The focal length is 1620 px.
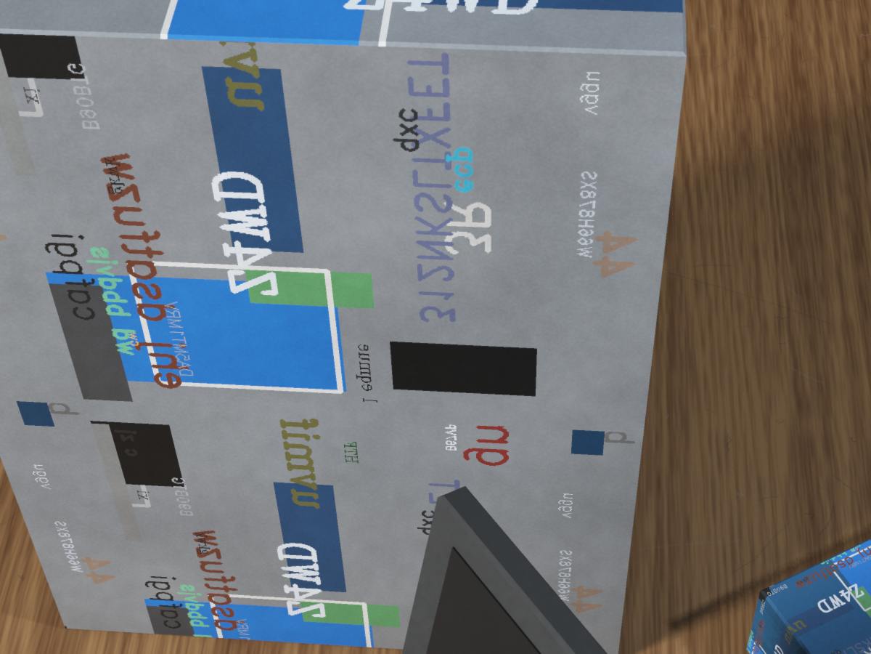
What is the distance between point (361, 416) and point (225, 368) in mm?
42

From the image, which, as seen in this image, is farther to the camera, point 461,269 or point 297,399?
point 297,399

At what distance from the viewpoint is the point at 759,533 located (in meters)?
0.597

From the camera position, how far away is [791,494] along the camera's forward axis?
0.608 meters

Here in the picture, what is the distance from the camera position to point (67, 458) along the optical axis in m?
0.499

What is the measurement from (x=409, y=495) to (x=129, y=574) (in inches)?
4.39

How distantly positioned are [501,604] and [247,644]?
0.226m

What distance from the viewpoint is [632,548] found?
594 millimetres

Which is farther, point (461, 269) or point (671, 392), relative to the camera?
point (671, 392)

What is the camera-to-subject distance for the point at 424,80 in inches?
14.69

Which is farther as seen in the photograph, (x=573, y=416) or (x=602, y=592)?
(x=602, y=592)

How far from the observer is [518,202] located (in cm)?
40.0

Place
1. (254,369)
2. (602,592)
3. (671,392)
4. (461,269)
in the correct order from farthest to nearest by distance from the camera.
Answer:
(671,392) > (602,592) > (254,369) > (461,269)

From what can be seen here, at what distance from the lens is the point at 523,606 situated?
0.359 meters

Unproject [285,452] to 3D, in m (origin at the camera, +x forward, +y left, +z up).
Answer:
(0.487, 0.045, -0.038)

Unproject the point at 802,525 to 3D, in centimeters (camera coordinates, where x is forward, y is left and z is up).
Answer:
(59.9, -13.5, -7.3)

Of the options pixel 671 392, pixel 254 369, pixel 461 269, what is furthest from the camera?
pixel 671 392

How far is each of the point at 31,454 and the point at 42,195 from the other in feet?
0.379

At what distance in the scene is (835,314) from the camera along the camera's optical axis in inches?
26.25

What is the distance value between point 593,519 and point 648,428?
13.7cm

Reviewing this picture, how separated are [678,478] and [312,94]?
11.29 inches

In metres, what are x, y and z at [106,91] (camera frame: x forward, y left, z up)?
(0.384, 0.078, 0.056)

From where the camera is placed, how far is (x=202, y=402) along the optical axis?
1.548 ft
